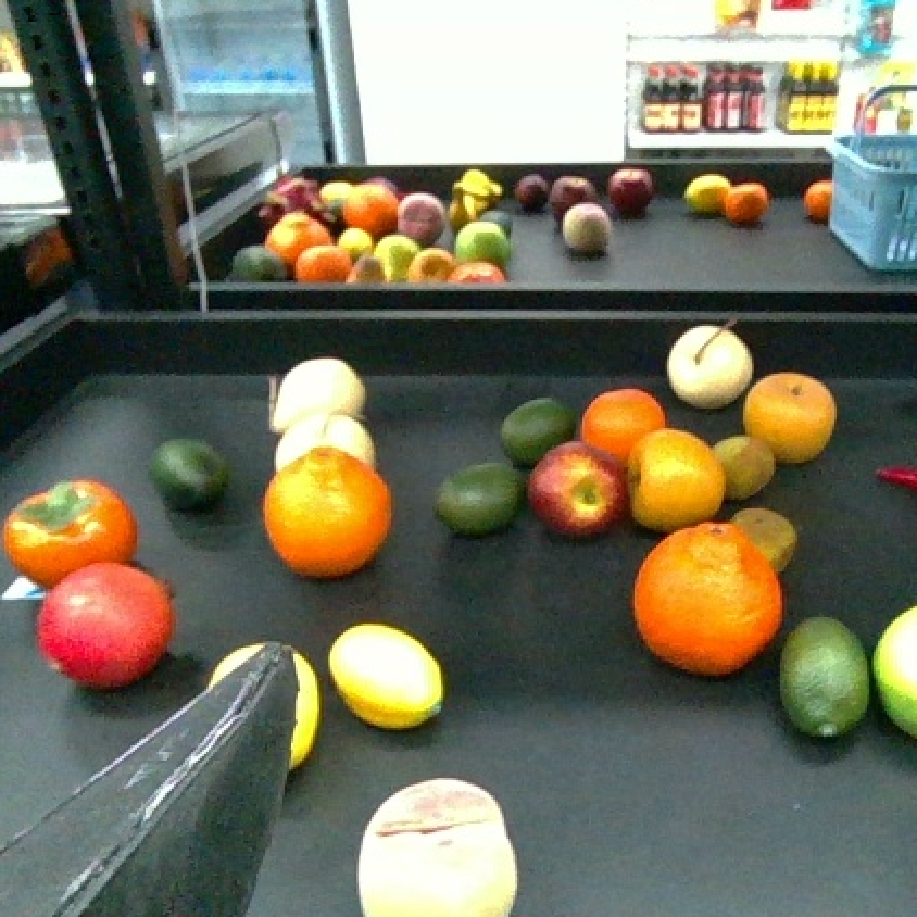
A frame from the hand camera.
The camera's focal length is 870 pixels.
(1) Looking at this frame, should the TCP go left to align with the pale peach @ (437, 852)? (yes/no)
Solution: Yes
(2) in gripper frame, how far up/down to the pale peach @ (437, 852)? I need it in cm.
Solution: Down: 28.8 cm
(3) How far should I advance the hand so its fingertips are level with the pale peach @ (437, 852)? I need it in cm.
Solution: 19.2 cm
